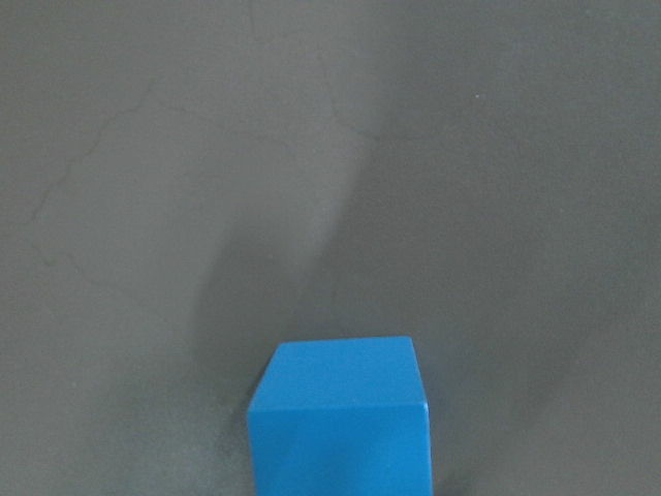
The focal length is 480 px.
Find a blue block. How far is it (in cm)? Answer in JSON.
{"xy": [338, 417], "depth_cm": 12.6}
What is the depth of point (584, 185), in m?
0.161
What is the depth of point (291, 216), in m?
0.169
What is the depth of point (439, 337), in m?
0.173
